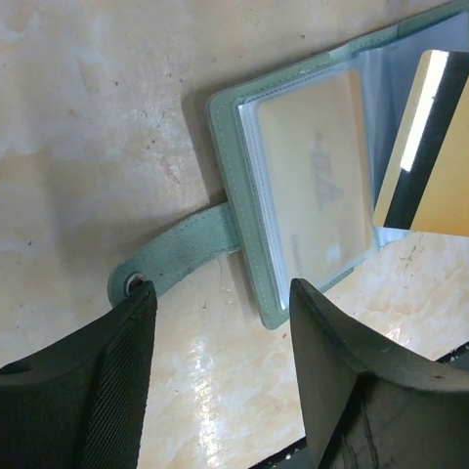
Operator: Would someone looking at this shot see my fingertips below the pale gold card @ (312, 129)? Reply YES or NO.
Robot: YES
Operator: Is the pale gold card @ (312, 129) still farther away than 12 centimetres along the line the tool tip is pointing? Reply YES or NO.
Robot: NO
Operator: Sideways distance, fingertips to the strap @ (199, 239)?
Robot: left 1.0 centimetres
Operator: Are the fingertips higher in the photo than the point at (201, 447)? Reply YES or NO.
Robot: YES
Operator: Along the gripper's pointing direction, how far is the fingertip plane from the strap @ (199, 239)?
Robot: 2.4 centimetres
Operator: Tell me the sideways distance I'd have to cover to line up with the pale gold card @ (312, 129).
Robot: right 3.4 centimetres
